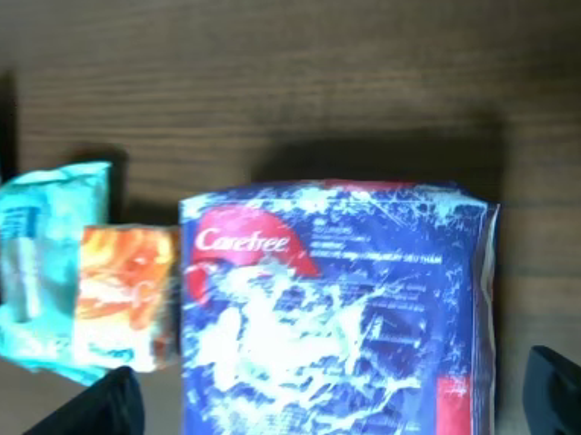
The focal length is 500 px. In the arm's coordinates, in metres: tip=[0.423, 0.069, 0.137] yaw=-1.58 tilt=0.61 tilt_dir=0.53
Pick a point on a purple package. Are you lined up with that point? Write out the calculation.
Purple package: pixel (339, 352)
Spot straight below the gripper: (401, 336)
Offset right in the picture ≈ -0.022 m
Offset up in the picture ≈ -0.007 m
Picture right, in the arm's axes = (cos(yaw), sin(yaw)) = (cos(-1.58), sin(-1.58)) = (-0.009, -1.000)
Picture up, in the arm's axes = (-sin(yaw), cos(yaw)) = (1.000, -0.009)
Move = offset right × picture right + offset up × picture up = -0.022 × (-0.009, -1.000) + (-0.007) × (1.000, -0.009) = (-0.007, 0.022) m
Target = tip + move = (0.423, 0.069) + (-0.007, 0.022) = (0.416, 0.091) m
Distance to move = √((-0.007)² + 0.022²) = 0.023 m
Lined up (within 0.02 m)? 0.023 ≥ 0.02, so no
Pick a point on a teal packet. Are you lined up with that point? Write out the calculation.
Teal packet: pixel (52, 201)
Spot straight below the gripper: (401, 336)
Offset right in the picture ≈ -0.194 m
Offset up in the picture ≈ 0.058 m
Picture right, in the arm's axes = (cos(yaw), sin(yaw)) = (cos(-1.58), sin(-1.58)) = (-0.009, -1.000)
Picture up, in the arm's axes = (-sin(yaw), cos(yaw)) = (1.000, -0.009)
Move = offset right × picture right + offset up × picture up = -0.194 × (-0.009, -1.000) + 0.058 × (1.000, -0.009) = (0.060, 0.193) m
Target = tip + move = (0.423, 0.069) + (0.060, 0.193) = (0.483, 0.262) m
Distance to move = √(0.060² + 0.193²) = 0.202 m
Lined up (within 0.02 m)? 0.202 ≥ 0.02, so no
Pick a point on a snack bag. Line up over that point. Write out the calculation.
Snack bag: pixel (130, 253)
Spot straight below the gripper: (401, 336)
Offset right in the picture ≈ -0.143 m
Offset up in the picture ≈ 0.030 m
Picture right, in the arm's axes = (cos(yaw), sin(yaw)) = (cos(-1.58), sin(-1.58)) = (-0.009, -1.000)
Picture up, in the arm's axes = (-sin(yaw), cos(yaw)) = (1.000, -0.009)
Move = offset right × picture right + offset up × picture up = -0.143 × (-0.009, -1.000) + 0.030 × (1.000, -0.009) = (0.031, 0.143) m
Target = tip + move = (0.423, 0.069) + (0.031, 0.143) = (0.454, 0.212) m
Distance to move = √(0.031² + 0.143²) = 0.146 m
Lined up before the move (within 0.02 m)? 0.146 ≥ 0.02, so no
